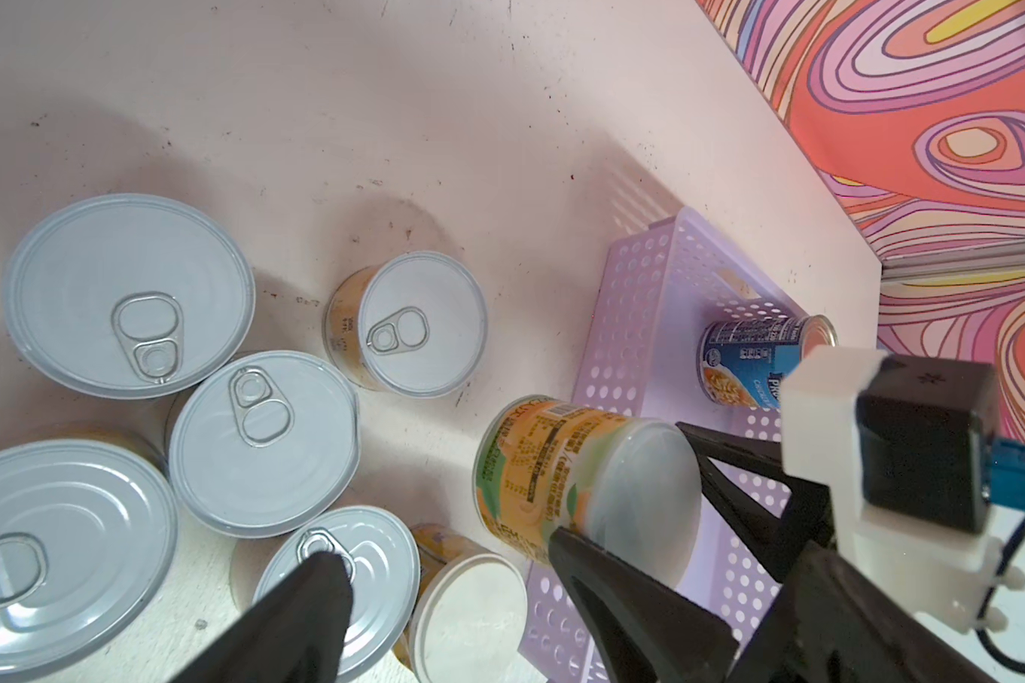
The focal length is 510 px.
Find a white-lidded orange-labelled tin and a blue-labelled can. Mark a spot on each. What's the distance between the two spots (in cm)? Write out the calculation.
White-lidded orange-labelled tin: at (407, 317), depth ≈ 26.7 cm
Blue-labelled can: at (753, 352), depth ≈ 48.0 cm
Offset across the image ≈ 26.3 cm
Depth offset = 48.0 - 26.7 = 21.3 cm
Distance = sqrt(offset across the image^2 + depth offset^2) = sqrt(26.3^2 + 21.3^2) = 33.8 cm
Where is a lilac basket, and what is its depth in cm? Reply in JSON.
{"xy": [638, 358], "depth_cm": 37.2}
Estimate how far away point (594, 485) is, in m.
0.209
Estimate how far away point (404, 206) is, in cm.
33.3
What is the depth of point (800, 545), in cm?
21.8
